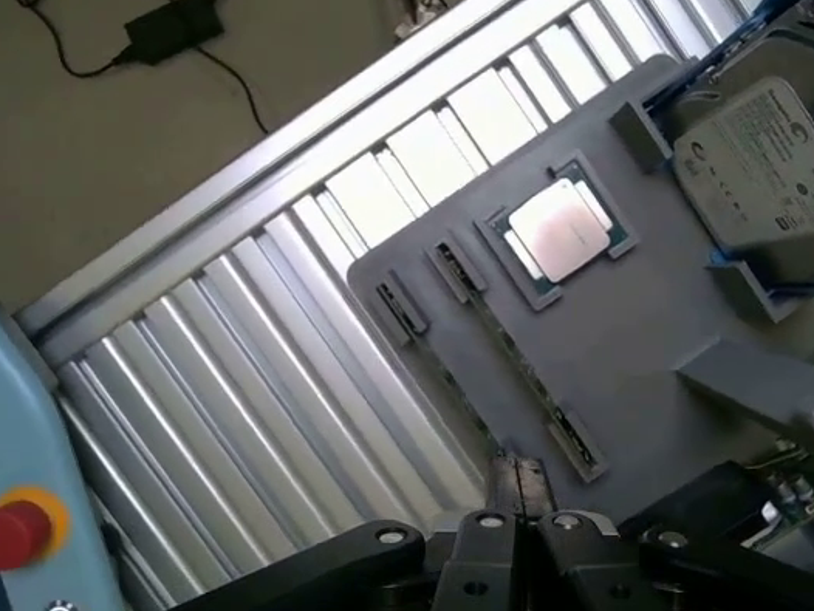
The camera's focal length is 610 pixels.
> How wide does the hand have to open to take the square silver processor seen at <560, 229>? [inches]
1.9
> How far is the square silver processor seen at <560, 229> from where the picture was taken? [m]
0.306
